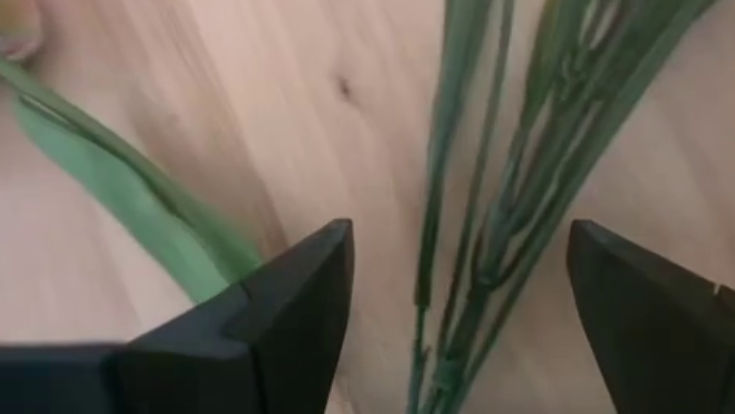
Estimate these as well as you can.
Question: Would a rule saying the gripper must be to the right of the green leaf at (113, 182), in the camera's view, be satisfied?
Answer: yes

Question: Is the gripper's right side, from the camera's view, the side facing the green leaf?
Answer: no

